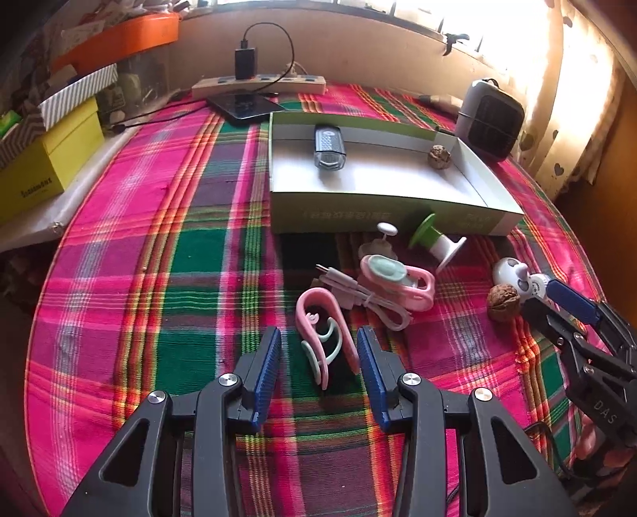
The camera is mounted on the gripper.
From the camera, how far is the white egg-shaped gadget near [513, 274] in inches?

6.0 inches

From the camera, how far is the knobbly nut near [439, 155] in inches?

9.2 inches

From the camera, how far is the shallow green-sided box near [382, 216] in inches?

6.3 inches

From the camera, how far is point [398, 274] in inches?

5.2 inches

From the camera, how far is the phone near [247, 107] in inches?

10.9 inches

